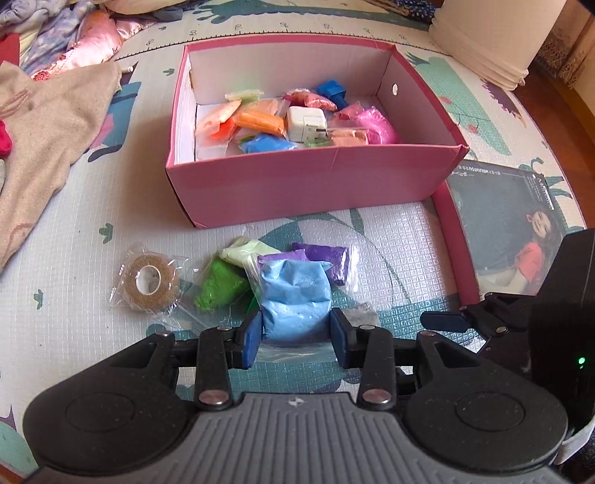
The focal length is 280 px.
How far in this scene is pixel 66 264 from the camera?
25.1 cm

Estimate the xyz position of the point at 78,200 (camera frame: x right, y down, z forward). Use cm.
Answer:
(-28.7, -6.3, 28.2)

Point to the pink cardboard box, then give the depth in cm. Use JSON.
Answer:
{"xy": [316, 182], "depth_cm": 24.4}

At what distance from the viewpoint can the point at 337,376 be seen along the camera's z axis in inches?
9.55

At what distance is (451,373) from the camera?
2.51 inches

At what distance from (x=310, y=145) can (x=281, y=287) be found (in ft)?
0.69

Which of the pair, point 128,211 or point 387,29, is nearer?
point 128,211

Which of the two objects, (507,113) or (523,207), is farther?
(507,113)

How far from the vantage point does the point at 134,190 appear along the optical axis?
293 millimetres

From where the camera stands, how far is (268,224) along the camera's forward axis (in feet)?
0.96

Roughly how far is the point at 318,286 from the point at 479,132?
0.48 metres

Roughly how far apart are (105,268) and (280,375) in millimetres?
219

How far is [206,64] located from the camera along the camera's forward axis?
282mm

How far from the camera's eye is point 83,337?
0.23 metres

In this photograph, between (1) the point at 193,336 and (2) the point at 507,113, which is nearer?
(1) the point at 193,336

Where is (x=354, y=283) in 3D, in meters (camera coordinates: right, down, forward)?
(0.060, 0.036, 0.277)

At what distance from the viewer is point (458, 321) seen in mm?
193

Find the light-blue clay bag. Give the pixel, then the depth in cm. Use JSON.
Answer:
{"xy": [295, 299], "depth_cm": 14.7}

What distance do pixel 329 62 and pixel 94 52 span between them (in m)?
0.48
